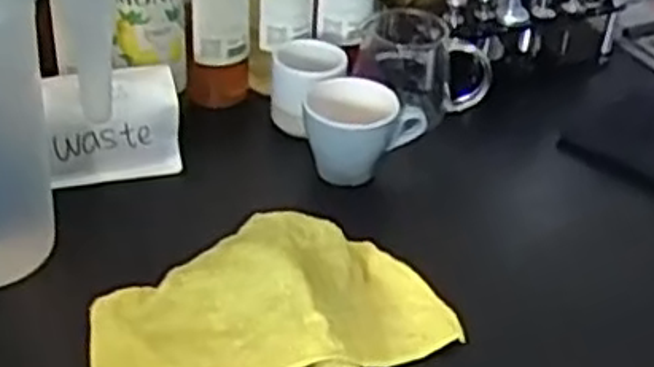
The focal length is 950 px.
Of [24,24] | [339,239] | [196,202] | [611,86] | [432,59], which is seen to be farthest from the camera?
[611,86]

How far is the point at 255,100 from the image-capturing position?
3.006ft

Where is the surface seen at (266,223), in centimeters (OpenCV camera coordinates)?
(-4.3, 2.9, 68.4)

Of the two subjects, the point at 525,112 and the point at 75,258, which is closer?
the point at 75,258

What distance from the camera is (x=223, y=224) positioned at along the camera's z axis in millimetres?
822

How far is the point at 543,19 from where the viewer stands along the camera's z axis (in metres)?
1.00

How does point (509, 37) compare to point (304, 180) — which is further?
point (509, 37)

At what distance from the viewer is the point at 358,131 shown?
0.80 metres

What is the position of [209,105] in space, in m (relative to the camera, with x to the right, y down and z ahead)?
(-0.110, -0.073, 0.892)

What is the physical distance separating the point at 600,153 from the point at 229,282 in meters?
0.43

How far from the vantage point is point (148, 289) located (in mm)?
668

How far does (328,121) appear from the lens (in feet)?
2.62

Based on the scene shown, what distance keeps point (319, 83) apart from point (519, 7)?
26.1 cm

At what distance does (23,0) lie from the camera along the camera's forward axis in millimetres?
593

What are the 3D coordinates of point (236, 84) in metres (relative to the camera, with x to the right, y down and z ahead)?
(-0.086, -0.093, 0.905)

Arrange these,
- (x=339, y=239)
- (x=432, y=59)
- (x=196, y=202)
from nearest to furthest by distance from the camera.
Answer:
(x=339, y=239) < (x=196, y=202) < (x=432, y=59)

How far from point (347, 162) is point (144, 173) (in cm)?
17.4

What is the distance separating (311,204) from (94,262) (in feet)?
0.70

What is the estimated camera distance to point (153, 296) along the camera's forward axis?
66.5 cm

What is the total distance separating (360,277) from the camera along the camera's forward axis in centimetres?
71.5

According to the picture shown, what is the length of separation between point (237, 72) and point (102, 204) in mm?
195

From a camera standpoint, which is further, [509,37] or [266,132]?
[509,37]

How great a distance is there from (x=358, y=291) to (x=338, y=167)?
0.15m
